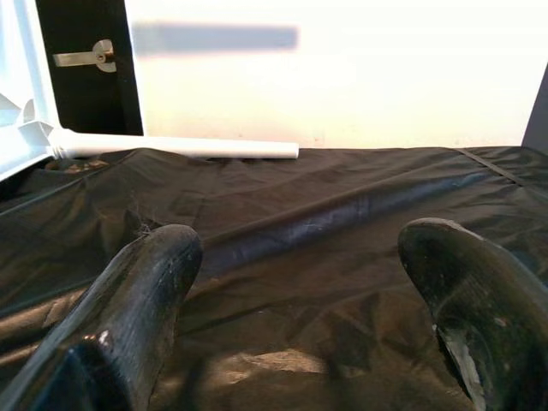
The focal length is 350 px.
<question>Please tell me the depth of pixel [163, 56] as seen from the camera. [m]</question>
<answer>Pixel [163, 56] sits about 0.642 metres away.</answer>
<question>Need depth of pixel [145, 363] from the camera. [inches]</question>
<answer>It's about 2.7 inches away.</answer>
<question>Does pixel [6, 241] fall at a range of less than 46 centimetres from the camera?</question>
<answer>yes</answer>
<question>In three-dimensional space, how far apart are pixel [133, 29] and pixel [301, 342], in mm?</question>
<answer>About 645 millimetres.</answer>
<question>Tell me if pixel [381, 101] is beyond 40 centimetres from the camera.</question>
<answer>yes</answer>
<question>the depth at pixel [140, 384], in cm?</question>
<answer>It's roughly 6.6 centimetres from the lens.</answer>
